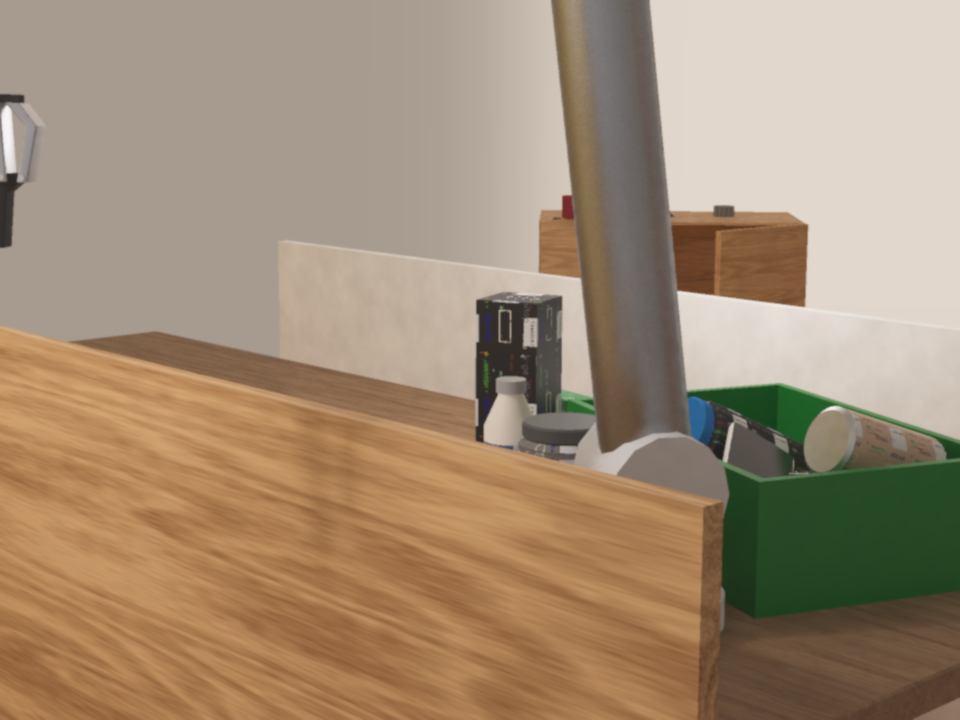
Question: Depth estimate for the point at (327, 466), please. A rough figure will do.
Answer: The point at (327, 466) sits about 1.3 m away.

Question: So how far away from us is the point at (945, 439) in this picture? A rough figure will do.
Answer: It's 1.6 m away.

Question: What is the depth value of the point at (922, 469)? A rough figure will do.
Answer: Around 1.5 m.

